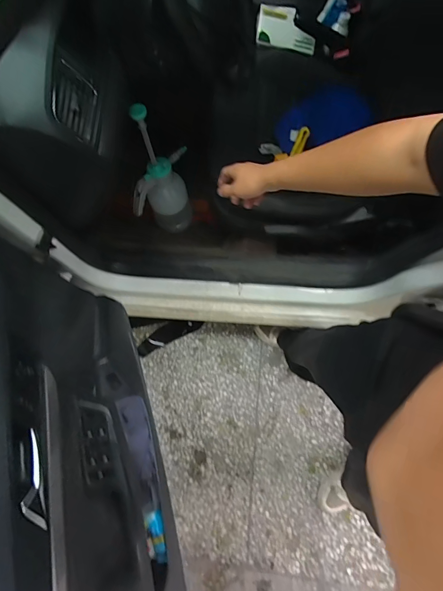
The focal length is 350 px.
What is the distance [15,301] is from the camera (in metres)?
0.518

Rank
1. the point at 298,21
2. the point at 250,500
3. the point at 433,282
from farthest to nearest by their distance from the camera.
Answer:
the point at 250,500 → the point at 298,21 → the point at 433,282

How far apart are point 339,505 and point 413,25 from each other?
1594mm

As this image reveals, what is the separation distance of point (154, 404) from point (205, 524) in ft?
1.481

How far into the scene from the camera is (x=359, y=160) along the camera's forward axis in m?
0.432

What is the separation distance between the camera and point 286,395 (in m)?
1.320

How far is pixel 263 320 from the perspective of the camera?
44.17 inches

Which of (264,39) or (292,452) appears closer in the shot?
(264,39)

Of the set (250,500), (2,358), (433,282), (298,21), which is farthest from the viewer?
(250,500)

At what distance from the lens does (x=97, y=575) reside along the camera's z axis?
1.896 ft

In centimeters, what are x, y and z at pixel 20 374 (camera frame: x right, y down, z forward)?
(-27.6, 10.9, 47.6)

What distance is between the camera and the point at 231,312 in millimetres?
1119

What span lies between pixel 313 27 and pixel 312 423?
1281mm

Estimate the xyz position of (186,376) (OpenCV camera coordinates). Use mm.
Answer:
(-135, 315, 1344)

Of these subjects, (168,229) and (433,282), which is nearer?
(433,282)

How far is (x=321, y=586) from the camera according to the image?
117.0 centimetres

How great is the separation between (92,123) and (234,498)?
1239mm

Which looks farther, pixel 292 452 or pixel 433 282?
pixel 292 452

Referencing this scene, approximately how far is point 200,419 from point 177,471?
197 mm

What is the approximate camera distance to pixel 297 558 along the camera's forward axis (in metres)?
1.190

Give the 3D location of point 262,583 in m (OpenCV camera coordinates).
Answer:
(0.138, 0.972, 1.171)

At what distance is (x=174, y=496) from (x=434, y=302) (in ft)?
3.501

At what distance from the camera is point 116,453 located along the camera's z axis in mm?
611
